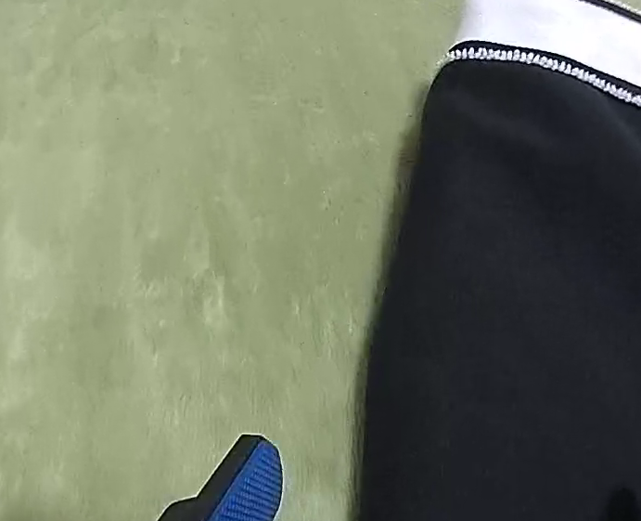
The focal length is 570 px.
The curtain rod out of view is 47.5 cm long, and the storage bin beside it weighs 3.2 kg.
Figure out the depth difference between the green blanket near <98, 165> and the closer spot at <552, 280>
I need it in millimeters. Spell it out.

fifty-one millimetres

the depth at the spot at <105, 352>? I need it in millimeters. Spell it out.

one hundred fifty-one millimetres

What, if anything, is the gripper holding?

The visible part of the gripper isn't holding anything.

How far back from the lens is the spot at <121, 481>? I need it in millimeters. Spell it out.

one hundred thirty-two millimetres

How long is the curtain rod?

47.5 cm

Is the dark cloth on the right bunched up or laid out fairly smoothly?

It is laid out fairly smoothly.

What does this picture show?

A black piece of fabric with a white band and pale stitching lies on a soft green surface, with a blue and black gripper tip at the bottom edge.

